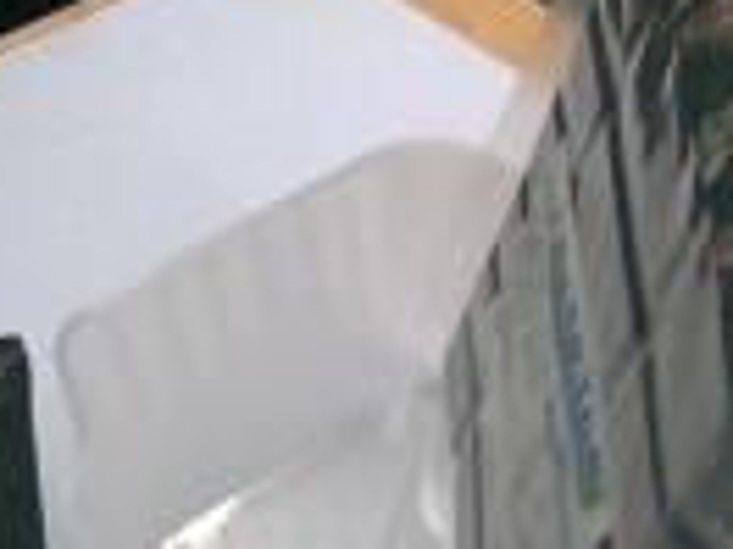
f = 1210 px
**depth of the tray seen at (202, 357)
(Unit: meters) Answer in JSON.**
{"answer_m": 0.333}

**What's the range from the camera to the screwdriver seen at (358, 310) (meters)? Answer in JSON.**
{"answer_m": null}

**Please compare the spot at pixel (191, 263) and the spot at pixel (36, 191) and say which is nearer to the camera. Answer in JSON.**
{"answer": "spot at pixel (191, 263)"}

